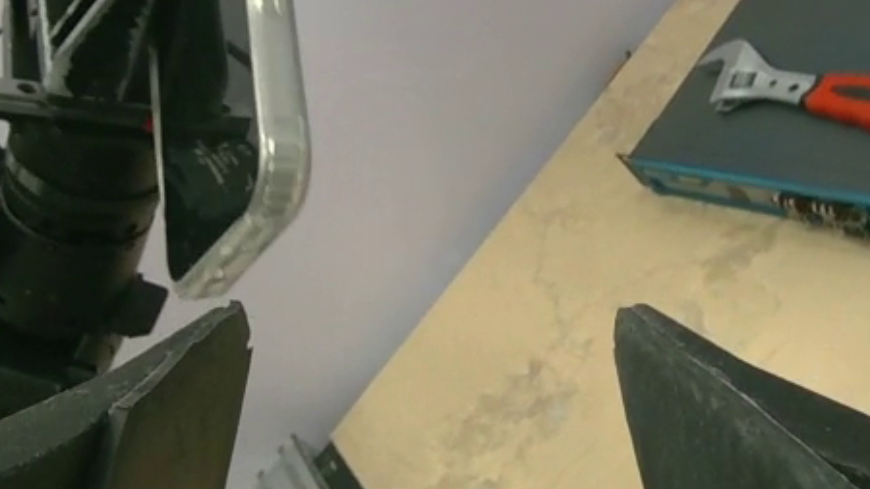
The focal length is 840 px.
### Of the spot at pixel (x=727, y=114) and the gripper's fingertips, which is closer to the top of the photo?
The spot at pixel (x=727, y=114)

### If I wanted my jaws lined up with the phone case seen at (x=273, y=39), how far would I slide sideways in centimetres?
Left 3.5 centimetres

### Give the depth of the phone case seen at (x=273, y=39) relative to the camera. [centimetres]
Roughly 18.0 centimetres

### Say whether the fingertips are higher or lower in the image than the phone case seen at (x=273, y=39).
Lower

